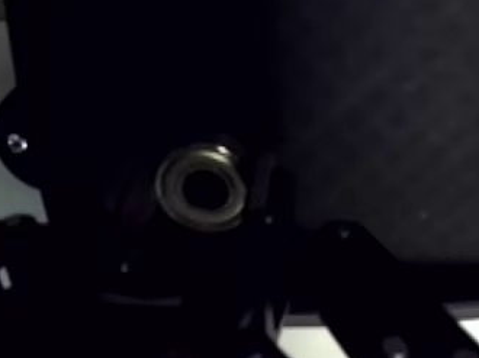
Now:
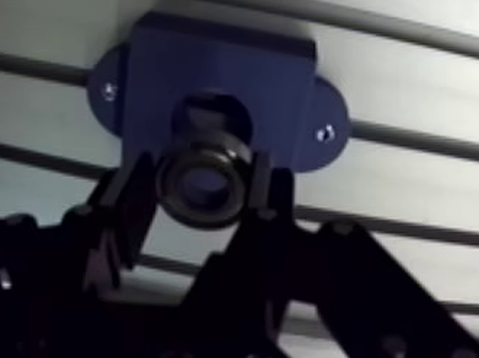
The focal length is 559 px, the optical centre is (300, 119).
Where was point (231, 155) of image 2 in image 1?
moved
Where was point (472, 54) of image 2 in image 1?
out of view
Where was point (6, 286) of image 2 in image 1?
on the gripper
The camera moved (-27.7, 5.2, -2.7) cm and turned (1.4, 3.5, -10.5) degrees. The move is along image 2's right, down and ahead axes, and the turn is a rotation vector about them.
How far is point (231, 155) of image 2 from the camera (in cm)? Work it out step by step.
In image 1: it moved, so can't triangulate
Estimated depth: about 17.6 cm
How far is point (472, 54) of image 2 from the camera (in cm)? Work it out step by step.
In image 1: out of view, so can't triangulate
Estimated depth: about 24.4 cm
